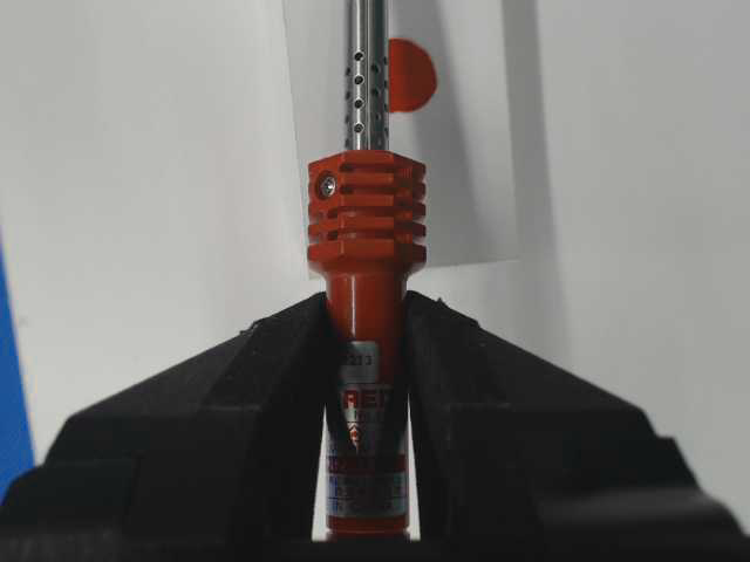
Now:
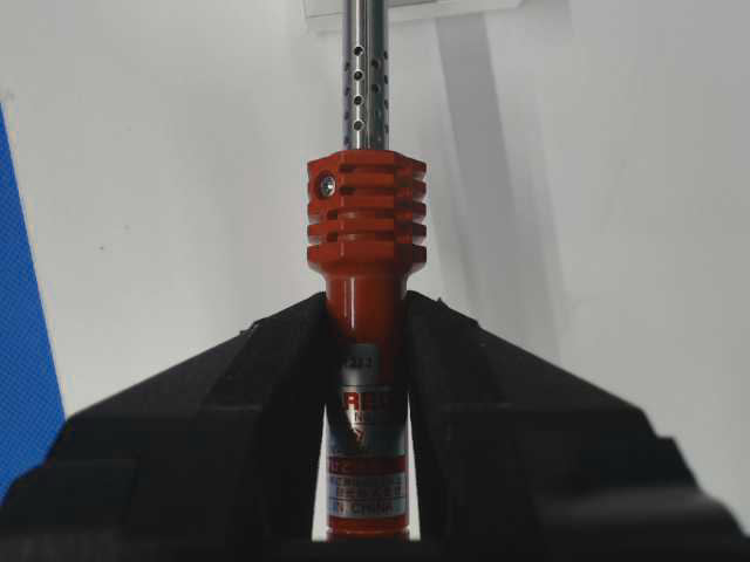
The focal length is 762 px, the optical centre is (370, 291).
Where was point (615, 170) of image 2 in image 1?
hidden
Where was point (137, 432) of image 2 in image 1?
on the gripper
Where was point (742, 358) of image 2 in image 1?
out of view
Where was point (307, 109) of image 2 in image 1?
hidden
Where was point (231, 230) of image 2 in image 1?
hidden
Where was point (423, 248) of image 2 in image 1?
on the gripper
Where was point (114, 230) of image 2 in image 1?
hidden
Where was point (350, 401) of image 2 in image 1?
moved
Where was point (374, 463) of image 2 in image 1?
moved
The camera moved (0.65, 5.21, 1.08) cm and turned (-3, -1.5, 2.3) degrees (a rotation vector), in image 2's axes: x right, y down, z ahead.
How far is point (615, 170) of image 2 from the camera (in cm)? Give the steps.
Match in image 1: hidden, so can't triangulate
Depth by eye ≈ 20.4 cm
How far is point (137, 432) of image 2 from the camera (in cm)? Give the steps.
Match in image 1: it moves with the camera, so can't triangulate
Depth by eye ≈ 7.7 cm
